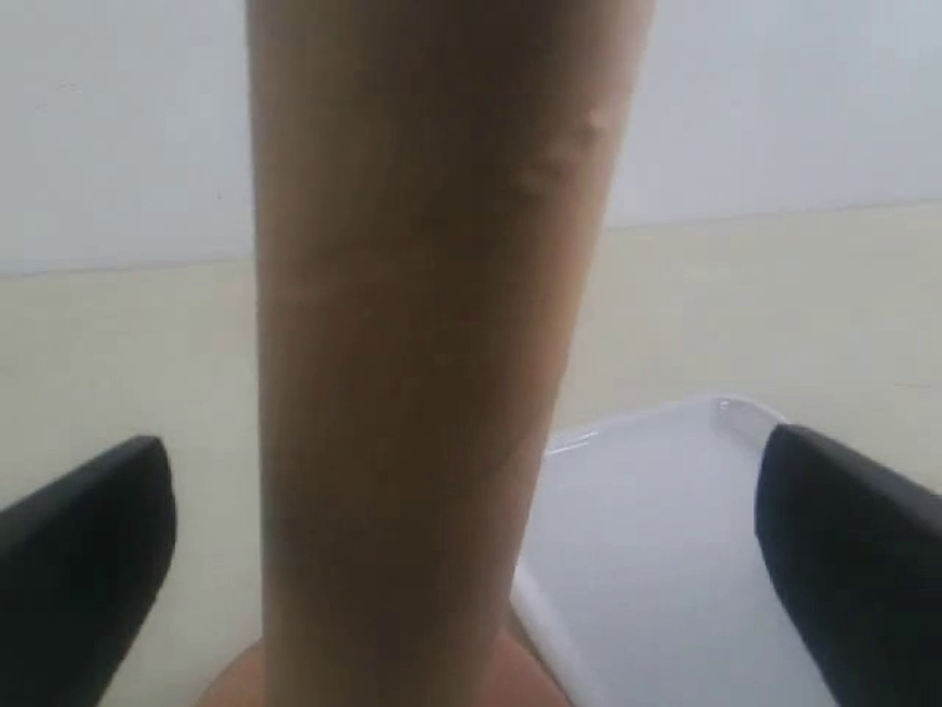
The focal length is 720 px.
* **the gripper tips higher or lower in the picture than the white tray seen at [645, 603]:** higher
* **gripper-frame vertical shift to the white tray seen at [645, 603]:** down: 6 inches
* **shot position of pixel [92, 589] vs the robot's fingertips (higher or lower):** lower
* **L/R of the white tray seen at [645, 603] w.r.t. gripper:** right
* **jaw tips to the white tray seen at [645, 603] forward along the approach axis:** 6 inches
